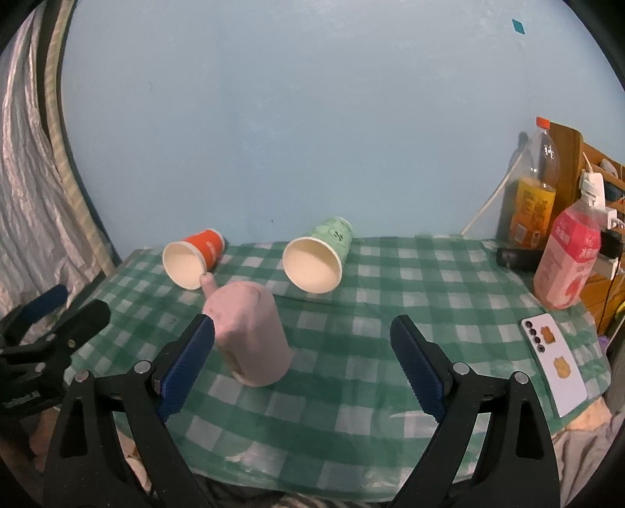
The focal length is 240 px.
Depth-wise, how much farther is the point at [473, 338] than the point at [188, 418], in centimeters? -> 4 cm
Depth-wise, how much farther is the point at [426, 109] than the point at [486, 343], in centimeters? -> 8 cm
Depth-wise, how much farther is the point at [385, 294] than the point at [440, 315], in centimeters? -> 5 cm
